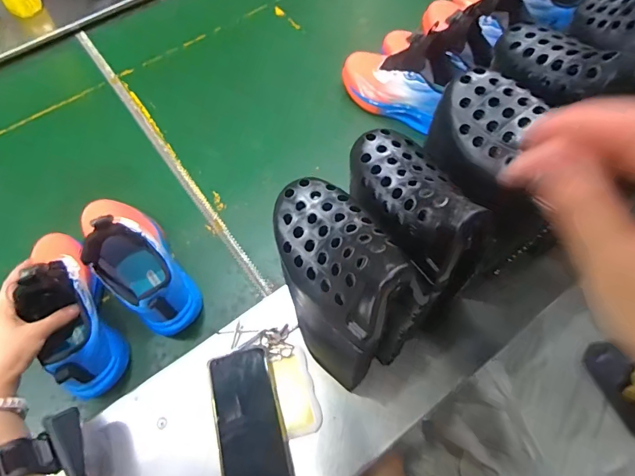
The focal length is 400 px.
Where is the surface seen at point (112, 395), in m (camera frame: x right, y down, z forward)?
(-0.264, 0.203, 0.505)

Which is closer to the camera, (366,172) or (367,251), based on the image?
(367,251)

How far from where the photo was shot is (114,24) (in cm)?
90.9

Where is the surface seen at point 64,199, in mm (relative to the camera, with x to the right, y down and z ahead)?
(-454, -70, 705)

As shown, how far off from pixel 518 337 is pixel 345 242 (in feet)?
2.866

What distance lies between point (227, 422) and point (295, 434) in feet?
0.264

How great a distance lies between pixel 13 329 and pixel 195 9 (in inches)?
31.83

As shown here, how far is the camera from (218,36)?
90.5cm

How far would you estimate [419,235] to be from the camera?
0.307 m

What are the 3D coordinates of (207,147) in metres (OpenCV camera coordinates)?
(-0.200, -0.165, 0.721)

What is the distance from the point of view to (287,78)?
832 mm

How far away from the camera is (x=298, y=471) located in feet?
1.472

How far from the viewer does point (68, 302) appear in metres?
0.486

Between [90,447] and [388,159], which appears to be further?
[90,447]

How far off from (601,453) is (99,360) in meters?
0.970

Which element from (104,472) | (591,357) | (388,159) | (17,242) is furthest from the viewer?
(17,242)

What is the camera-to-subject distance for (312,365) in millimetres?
492

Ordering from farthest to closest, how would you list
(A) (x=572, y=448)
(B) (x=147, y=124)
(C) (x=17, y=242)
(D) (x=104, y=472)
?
(A) (x=572, y=448)
(B) (x=147, y=124)
(C) (x=17, y=242)
(D) (x=104, y=472)

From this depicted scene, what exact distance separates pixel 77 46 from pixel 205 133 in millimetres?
414

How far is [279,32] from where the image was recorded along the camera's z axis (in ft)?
2.944

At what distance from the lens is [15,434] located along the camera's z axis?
399mm

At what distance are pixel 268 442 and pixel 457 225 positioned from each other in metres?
0.329

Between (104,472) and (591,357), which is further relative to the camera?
(104,472)
